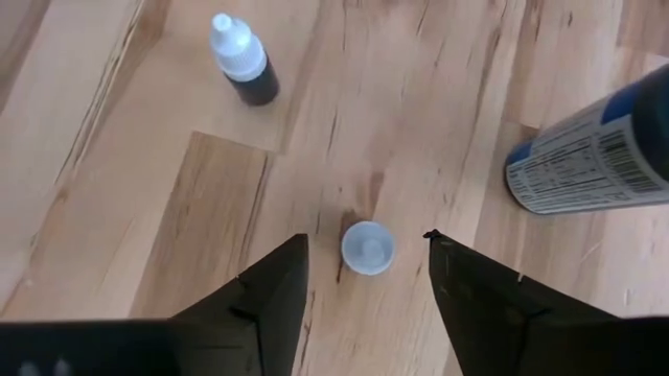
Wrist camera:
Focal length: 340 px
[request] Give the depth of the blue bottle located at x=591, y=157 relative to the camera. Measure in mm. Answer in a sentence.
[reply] Along the camera's viewing axis, the blue bottle located at x=591, y=157 is 95 millimeters out.
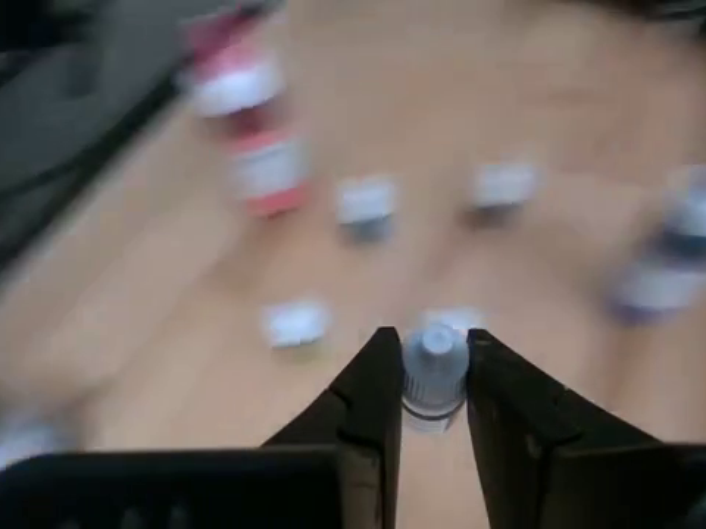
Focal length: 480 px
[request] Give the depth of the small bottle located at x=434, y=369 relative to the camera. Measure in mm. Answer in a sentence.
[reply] Along the camera's viewing axis, the small bottle located at x=434, y=369 is 90 millimeters out.
